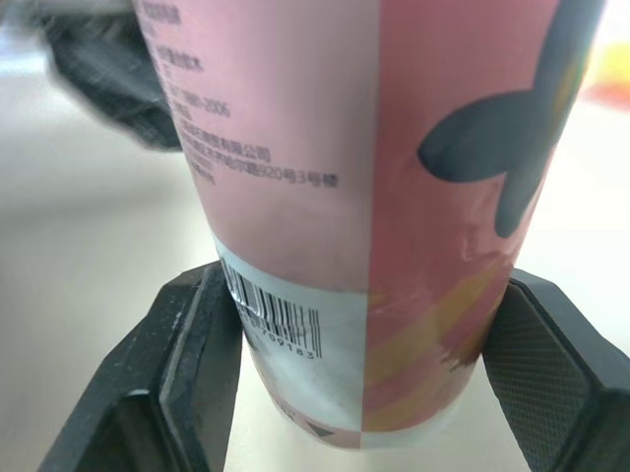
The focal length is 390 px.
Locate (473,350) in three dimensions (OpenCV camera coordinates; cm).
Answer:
(2.9, 2.1, 7.2)

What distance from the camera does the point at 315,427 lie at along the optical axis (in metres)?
0.08

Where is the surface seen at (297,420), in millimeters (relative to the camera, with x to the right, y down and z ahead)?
(-4, 39, 81)

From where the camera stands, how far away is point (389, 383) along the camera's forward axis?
2.56 inches

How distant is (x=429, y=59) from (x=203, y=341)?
0.168ft

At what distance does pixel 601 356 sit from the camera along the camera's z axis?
0.06m

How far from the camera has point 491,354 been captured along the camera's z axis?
7.8 centimetres

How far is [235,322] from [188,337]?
0.059 ft

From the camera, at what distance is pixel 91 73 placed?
0.319ft

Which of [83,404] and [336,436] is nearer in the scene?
[83,404]

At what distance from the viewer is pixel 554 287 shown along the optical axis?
0.07 m

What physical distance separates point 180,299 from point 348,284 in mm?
32

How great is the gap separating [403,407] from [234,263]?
0.04m

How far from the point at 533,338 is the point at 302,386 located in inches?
1.63

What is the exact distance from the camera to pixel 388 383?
65 mm

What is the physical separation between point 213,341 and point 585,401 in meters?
0.06

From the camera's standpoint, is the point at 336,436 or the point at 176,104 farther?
the point at 336,436

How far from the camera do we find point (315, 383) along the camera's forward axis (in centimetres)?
6.8

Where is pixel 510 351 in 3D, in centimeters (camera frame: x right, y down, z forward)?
(3.6, 2.2, 7.2)

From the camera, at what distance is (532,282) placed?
0.07 meters
